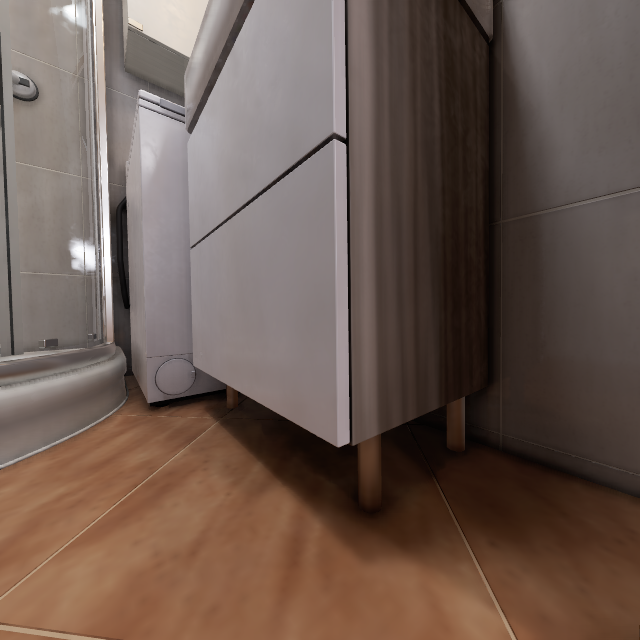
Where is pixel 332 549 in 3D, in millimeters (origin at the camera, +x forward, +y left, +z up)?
(307, -14, -259)

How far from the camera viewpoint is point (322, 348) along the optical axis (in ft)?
0.986

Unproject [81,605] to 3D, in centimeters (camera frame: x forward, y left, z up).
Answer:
(25.1, 22.0, -26.4)

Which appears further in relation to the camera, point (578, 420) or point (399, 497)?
point (578, 420)

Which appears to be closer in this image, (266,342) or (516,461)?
(266,342)

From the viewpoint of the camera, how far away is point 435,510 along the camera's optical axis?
0.365 meters

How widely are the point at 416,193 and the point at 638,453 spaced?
18.84 inches

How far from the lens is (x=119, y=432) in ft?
2.043

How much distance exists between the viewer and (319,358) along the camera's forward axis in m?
0.305

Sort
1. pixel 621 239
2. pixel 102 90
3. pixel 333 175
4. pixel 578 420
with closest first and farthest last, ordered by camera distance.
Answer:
pixel 333 175
pixel 621 239
pixel 578 420
pixel 102 90

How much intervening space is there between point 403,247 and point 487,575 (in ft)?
1.197

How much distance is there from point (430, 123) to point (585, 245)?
302 mm

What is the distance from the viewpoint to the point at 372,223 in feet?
1.029

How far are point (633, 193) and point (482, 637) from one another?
554 mm

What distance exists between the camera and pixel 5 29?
54.1cm

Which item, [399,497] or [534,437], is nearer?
[399,497]

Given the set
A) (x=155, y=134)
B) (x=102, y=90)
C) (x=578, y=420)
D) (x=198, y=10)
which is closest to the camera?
(x=578, y=420)

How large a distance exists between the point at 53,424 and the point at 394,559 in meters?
0.698

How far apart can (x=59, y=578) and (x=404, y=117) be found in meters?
0.648

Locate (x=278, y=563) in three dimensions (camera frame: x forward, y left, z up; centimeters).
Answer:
(29.1, 4.4, -26.0)

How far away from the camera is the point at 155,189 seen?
755 millimetres

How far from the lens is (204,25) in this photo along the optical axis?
57.9 cm

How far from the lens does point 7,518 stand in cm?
36.1
